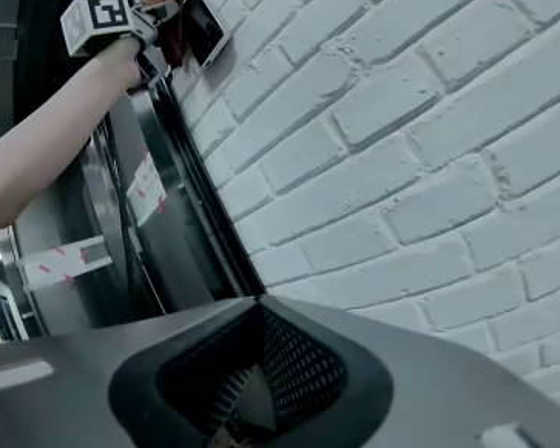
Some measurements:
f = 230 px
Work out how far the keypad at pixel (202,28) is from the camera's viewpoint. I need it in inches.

10.7 in

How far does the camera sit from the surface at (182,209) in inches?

15.6 in

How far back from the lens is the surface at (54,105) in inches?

7.2 in

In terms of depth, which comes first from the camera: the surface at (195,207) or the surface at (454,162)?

the surface at (454,162)

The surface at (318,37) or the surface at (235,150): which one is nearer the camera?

the surface at (318,37)

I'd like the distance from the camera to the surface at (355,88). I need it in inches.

8.9 in

